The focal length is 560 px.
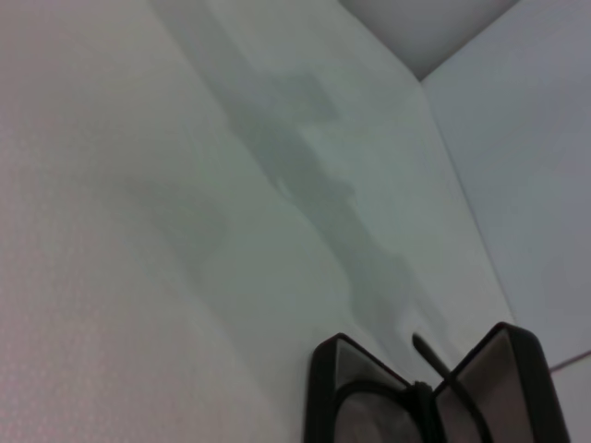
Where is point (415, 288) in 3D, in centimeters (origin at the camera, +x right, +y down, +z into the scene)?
(6.2, 3.6, 30.8)

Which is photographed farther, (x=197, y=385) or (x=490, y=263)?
(x=490, y=263)

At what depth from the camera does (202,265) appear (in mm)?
188

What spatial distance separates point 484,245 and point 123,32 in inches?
13.21

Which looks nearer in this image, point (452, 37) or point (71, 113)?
point (71, 113)

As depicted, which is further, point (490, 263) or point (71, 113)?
point (490, 263)

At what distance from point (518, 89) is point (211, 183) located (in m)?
0.363

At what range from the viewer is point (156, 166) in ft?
0.637

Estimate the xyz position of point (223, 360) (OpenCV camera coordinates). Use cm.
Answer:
(-2.4, 4.3, 17.5)

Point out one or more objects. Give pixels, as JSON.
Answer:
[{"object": "open black glasses case", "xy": [323, 380]}]

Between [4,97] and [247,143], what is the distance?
106 millimetres

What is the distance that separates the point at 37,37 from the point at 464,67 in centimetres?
43.2

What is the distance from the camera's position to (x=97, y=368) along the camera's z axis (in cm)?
14.3

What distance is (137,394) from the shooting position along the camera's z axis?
0.148m

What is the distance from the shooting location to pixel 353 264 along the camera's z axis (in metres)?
0.266

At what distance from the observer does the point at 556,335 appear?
0.390m

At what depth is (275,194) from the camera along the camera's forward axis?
24.5 cm

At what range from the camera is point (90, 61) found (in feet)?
0.641
